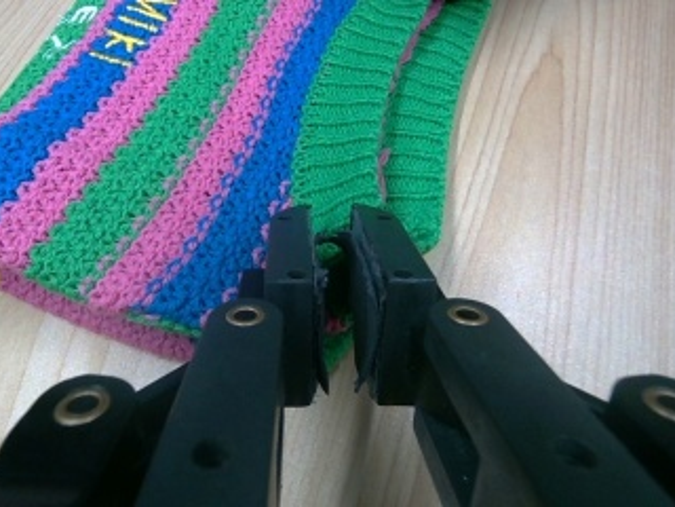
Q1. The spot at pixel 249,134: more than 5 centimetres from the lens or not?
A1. yes

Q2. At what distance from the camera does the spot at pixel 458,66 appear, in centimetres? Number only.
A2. 14.5

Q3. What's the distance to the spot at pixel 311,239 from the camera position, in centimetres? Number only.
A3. 8.9

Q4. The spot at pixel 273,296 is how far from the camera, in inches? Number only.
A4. 3.0

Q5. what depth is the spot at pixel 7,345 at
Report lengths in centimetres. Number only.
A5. 11.4

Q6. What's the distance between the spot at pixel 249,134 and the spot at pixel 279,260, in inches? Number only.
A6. 2.1

